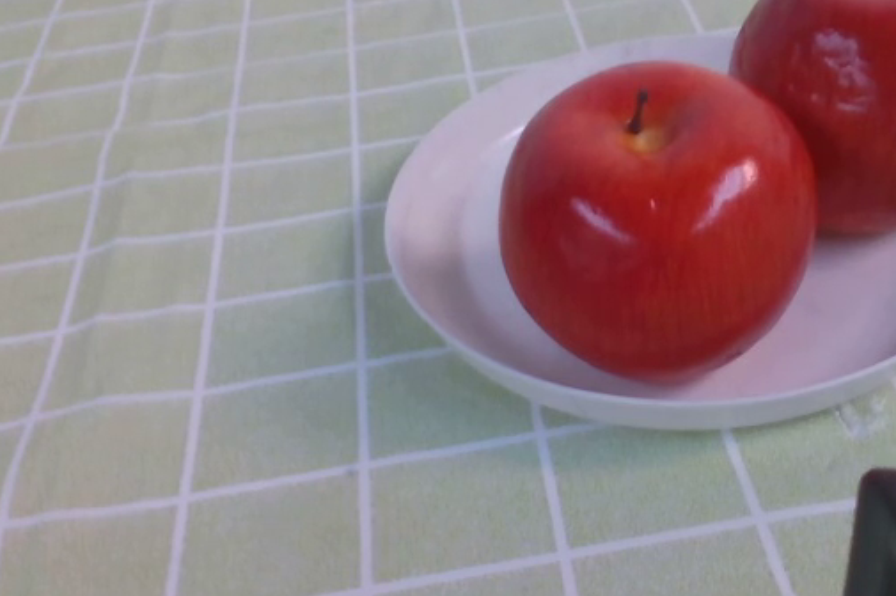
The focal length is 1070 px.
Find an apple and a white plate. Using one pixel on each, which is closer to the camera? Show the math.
Apple: at (659, 206), depth ≈ 24.4 cm
White plate: at (879, 300), depth ≈ 30.9 cm
Compare the depths: 24.4 < 30.9
Closer: apple
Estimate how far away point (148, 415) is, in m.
0.312
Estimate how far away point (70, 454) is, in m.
0.304
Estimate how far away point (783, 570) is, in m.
0.251
